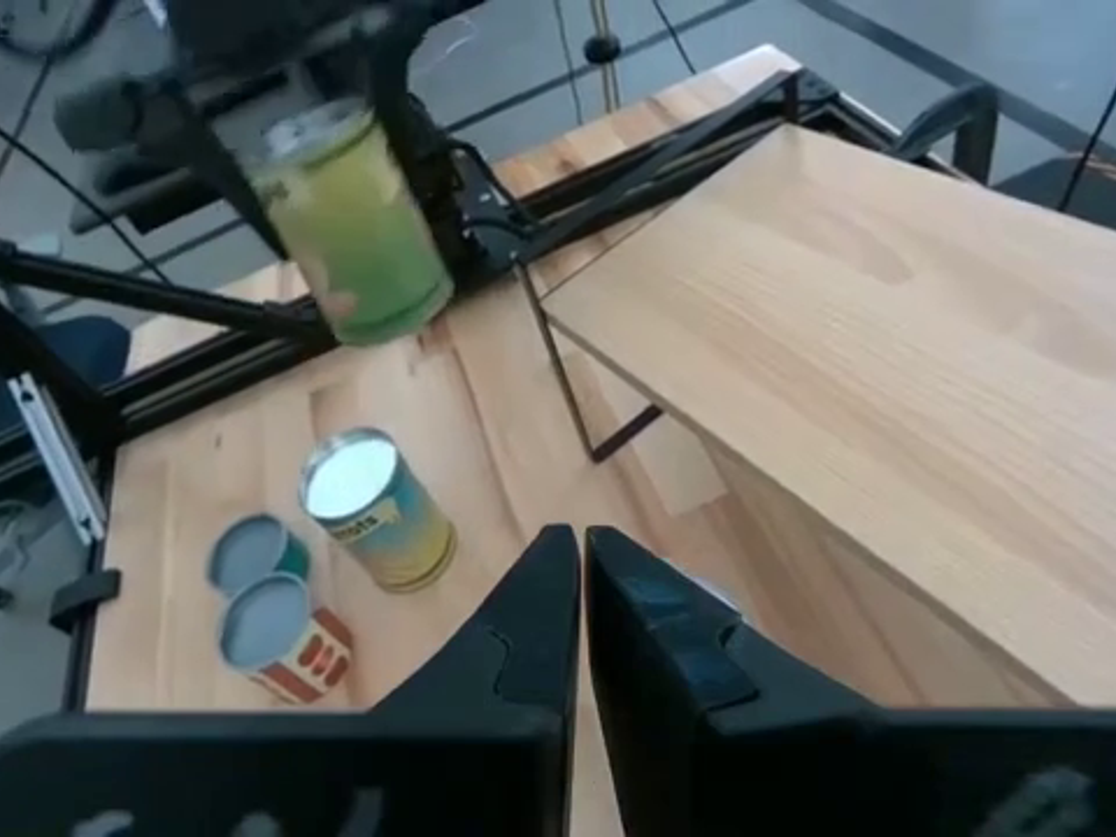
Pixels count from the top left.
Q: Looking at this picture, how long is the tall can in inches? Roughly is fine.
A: 4 in
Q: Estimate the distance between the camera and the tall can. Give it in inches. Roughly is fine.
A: 13 in
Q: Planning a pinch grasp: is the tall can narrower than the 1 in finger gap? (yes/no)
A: No
